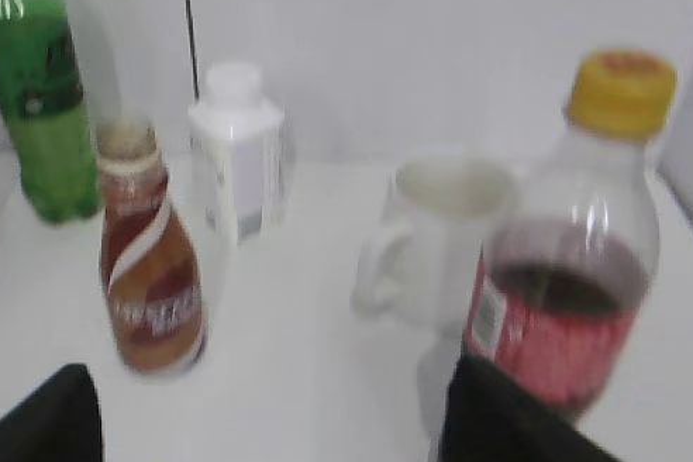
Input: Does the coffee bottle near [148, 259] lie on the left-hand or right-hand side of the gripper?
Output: left
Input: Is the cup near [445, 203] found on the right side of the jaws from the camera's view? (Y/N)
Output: Y
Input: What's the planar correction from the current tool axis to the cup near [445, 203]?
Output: 0.105 m to the right / 0.061 m down
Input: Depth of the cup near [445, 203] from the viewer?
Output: 0.410 m
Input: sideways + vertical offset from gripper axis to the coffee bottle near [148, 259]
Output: 0.058 m to the left / 0.059 m down
